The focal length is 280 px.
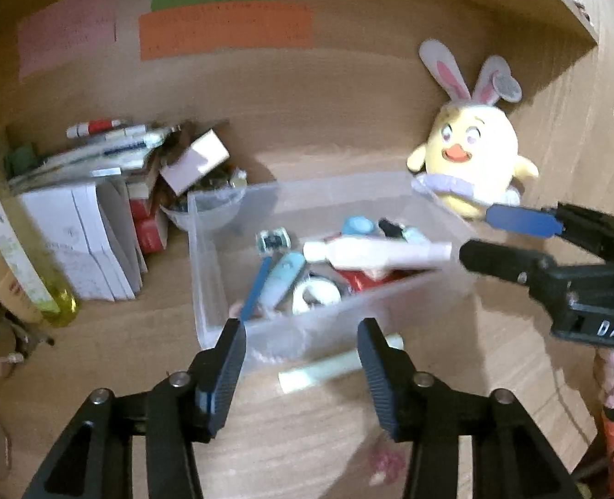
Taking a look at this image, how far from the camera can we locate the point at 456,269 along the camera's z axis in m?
0.205

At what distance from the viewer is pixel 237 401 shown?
189mm

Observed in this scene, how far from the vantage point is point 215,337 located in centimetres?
14.9

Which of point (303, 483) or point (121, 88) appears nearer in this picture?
point (303, 483)

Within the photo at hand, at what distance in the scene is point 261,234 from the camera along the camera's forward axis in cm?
31.3

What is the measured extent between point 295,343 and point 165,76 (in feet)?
1.049

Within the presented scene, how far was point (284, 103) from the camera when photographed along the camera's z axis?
33.2 cm

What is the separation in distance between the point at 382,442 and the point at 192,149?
31.8 centimetres

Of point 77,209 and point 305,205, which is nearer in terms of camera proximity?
point 77,209

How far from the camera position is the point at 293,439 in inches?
6.70

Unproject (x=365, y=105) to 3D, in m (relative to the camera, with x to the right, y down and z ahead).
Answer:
(0.086, -0.209, 0.367)

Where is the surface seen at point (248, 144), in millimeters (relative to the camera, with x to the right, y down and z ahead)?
(-78, -139, 353)

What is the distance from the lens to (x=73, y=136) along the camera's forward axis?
238 millimetres

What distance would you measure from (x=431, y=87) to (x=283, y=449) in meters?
0.502

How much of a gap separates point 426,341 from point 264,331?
16.1 centimetres

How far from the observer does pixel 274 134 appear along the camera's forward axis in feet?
1.170

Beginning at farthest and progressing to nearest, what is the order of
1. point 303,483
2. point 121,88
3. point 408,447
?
point 121,88 > point 408,447 > point 303,483

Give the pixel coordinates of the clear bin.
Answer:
(211, 288)
